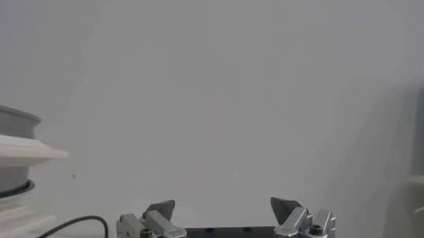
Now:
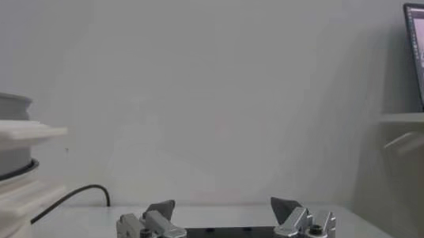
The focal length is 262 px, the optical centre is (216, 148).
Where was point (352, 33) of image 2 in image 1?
[380, 88]
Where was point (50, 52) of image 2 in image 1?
[77, 79]
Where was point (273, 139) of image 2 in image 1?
[290, 189]
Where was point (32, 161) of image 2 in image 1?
[28, 183]
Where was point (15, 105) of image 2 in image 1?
[20, 121]
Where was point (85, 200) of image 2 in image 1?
[82, 232]
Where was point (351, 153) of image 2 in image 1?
[376, 213]
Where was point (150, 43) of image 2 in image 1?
[174, 80]
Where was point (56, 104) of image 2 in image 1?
[73, 129]
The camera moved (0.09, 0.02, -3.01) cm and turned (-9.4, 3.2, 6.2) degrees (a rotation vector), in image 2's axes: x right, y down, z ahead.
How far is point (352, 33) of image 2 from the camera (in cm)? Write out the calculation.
Match in image 1: (380, 88)
Lens distortion: small
With the camera's turn undone = (380, 88) rotated by (9.4, -3.2, -6.2) degrees = (359, 26)
Disparity in x = 359 - 352 = 7 px, too small to triangulate
Estimated depth ≈ 61.3 cm
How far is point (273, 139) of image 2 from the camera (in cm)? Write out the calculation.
Match in image 1: (290, 189)
Lens distortion: small
With the camera's turn undone = (290, 189) rotated by (9.4, -3.2, -6.2) degrees = (275, 138)
Disparity in x = 275 - 273 = 2 px, too small to triangulate
Estimated depth ≈ 61.8 cm
